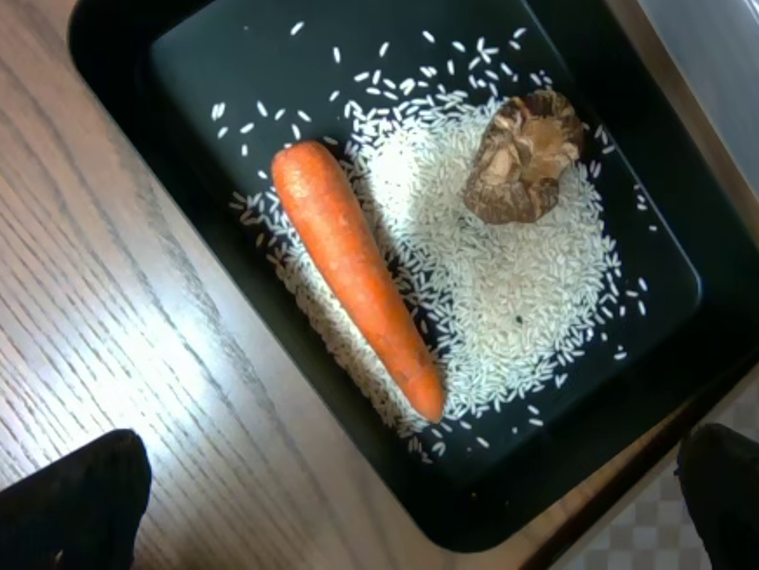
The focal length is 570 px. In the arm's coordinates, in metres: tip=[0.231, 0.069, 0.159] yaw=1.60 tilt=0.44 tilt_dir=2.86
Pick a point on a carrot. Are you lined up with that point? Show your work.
Carrot: at (310, 180)
Where the gripper would land: (365, 322)
Offset right in the image ≈ -0.022 m
Offset up in the image ≈ 0.059 m
Image right, in the arm's axes = (cos(yaw), sin(yaw)) = (cos(1.60), sin(1.60)) = (-0.029, 1.000)
Image up, in the arm's axes = (-sin(yaw), cos(yaw)) = (-1.000, -0.029)
Move = offset right × image right + offset up × image up = -0.022 × (-0.029, 1.000) + 0.059 × (-1.000, -0.029) = (-0.058, -0.024) m
New position = tip + move = (0.231, 0.069) + (-0.058, -0.024) = (0.173, 0.045) m
Length of the move = √((-0.058)² + (-0.024)²) = 0.063 m
Lined up (within 0.02 m)? 0.063 ≥ 0.02, so no
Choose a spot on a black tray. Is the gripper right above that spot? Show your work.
Black tray: at (178, 32)
Where the gripper would land: (365, 322)
Offset right in the image ≈ -0.080 m
Offset up in the image ≈ 0.125 m
Image right, in the arm's axes = (cos(yaw), sin(yaw)) = (cos(1.60), sin(1.60)) = (-0.029, 1.000)
Image up, in the arm's axes = (-sin(yaw), cos(yaw)) = (-1.000, -0.029)
Move = offset right × image right + offset up × image up = -0.080 × (-0.029, 1.000) + 0.125 × (-1.000, -0.029) = (-0.123, -0.084) m
New position = tip + move = (0.231, 0.069) + (-0.123, -0.084) = (0.108, -0.015) m
Length of the move = √((-0.123)² + (-0.084)²) = 0.149 m
Lined up (within 0.02 m)? 0.149 ≥ 0.02, so no
